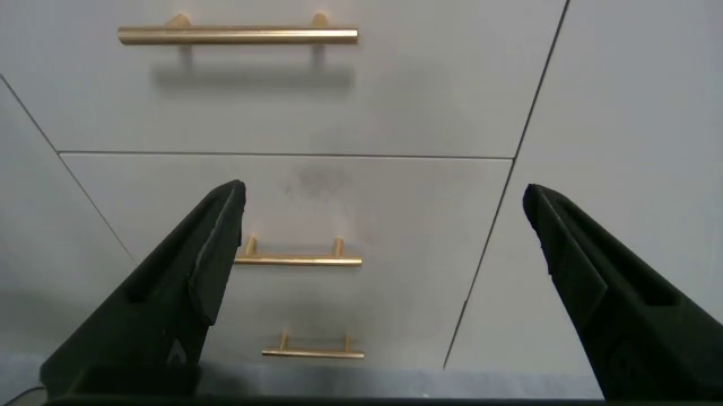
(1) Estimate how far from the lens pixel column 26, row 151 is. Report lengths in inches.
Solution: Approx. 11.2 inches
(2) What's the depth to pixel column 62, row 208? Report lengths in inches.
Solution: Approx. 13.0 inches
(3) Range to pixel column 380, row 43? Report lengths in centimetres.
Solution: Approx. 21.9 centimetres
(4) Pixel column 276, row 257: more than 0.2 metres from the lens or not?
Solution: Yes
